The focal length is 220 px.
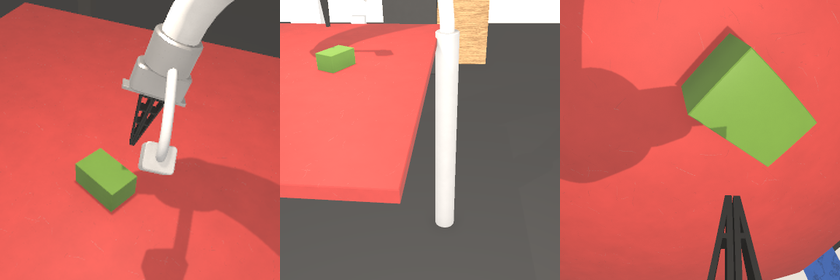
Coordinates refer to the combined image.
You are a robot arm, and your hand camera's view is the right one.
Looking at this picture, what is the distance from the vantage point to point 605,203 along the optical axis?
0.879ft

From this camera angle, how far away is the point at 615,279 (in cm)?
45.4

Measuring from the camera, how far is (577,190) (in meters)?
0.245

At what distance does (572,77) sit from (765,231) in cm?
41.0

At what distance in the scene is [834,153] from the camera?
0.291 metres

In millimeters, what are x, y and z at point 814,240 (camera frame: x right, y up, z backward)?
(315, -282, -518)

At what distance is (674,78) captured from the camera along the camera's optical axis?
0.608ft

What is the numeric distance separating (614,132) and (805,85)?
201mm

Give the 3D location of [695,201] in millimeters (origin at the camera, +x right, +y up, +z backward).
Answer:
(-6, -83, -294)

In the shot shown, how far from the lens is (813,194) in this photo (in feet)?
1.153

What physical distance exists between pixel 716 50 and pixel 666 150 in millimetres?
115

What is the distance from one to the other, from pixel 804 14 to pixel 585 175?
284 millimetres

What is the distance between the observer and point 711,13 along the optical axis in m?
0.155

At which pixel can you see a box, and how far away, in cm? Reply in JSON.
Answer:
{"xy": [746, 102], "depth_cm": 15.3}

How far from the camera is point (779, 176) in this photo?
295 millimetres
